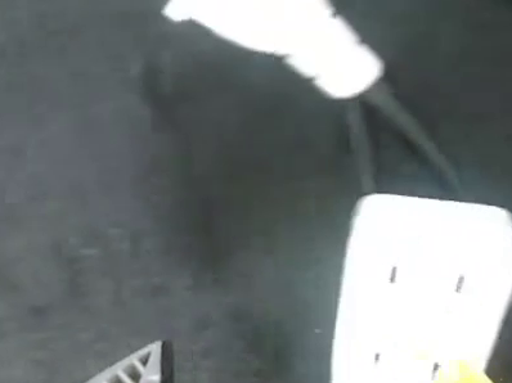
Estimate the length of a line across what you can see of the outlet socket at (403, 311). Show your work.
Actual size ≈ 3.2 cm
Edges: (339, 302), (499, 326)
Size in pixels = √((499 − 339)² + (326 − 302)²) = 162 px
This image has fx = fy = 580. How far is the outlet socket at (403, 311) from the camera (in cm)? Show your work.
Distance from the camera = focal length × actual size / size in pixels = 580 × 3.2 / 162 = 11.5 cm
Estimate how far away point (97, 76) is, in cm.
12.1
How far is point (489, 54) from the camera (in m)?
0.118
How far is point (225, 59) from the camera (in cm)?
11.9
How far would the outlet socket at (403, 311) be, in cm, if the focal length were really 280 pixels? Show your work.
Distance from the camera = focal length × actual size / size in pixels = 280 × 3.2 / 162 = 5.5 cm
